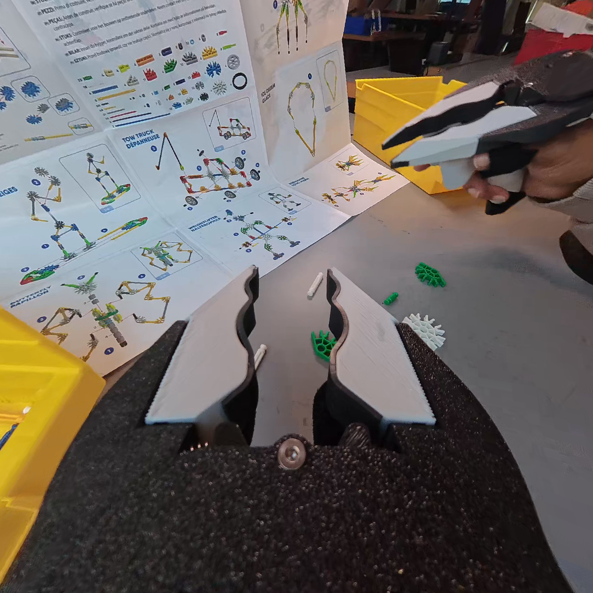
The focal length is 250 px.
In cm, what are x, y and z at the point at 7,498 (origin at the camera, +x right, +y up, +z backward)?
(-12.9, -9.0, -11.2)

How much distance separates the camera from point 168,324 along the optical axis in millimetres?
230

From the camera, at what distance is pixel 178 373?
0.074 m

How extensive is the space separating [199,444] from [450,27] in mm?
4985

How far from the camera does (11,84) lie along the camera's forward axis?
210 millimetres

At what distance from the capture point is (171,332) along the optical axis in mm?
89

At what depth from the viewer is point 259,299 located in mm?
255

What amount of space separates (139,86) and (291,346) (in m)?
0.308

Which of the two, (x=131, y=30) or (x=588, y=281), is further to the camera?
(x=588, y=281)

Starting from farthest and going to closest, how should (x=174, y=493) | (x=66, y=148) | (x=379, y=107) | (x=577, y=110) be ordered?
(x=379, y=107)
(x=66, y=148)
(x=577, y=110)
(x=174, y=493)

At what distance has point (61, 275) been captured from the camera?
0.261 m

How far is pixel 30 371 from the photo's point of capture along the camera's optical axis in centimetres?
14.6

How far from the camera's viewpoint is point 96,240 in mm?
296

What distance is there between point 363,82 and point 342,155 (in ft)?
0.535

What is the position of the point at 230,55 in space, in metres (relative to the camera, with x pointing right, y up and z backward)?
(-0.076, 0.277, -0.286)

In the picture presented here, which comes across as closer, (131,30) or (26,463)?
(26,463)

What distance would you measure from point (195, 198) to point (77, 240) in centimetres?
15.0
